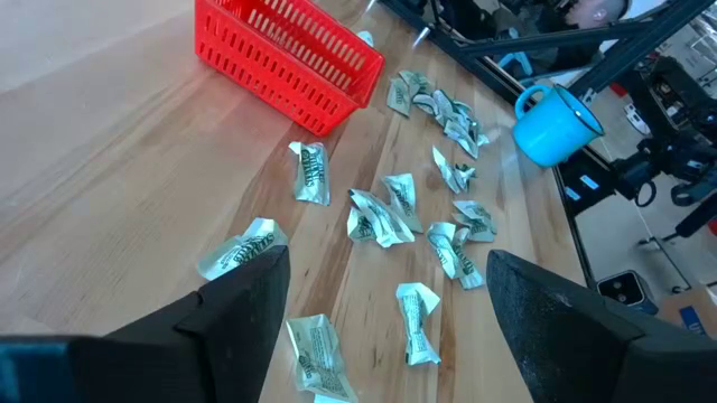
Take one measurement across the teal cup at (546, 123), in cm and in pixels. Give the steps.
Physical span ≈ 12.9 cm
Opposite edges: (518, 142), (581, 102)
Span in the image = √((581 - 518)² + (142 - 102)²) = 75 px
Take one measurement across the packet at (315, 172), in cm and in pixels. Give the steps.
Physical span ≈ 2.4 cm
Opposite edges: (297, 174), (327, 172)
Span in the image = √((327 - 297)² + (174 - 172)²) = 30 px
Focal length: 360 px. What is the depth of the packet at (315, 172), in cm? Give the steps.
Depth = focal length · physical span / span in the image = 360 · 2.4 / 30 = 28.8 cm
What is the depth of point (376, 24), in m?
0.58
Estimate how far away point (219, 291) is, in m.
0.08
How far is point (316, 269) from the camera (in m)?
0.25
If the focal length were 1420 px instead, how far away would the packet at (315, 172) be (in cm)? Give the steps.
Depth = focal length · physical span / span in the image = 1420 · 2.4 / 30 = 113.6 cm
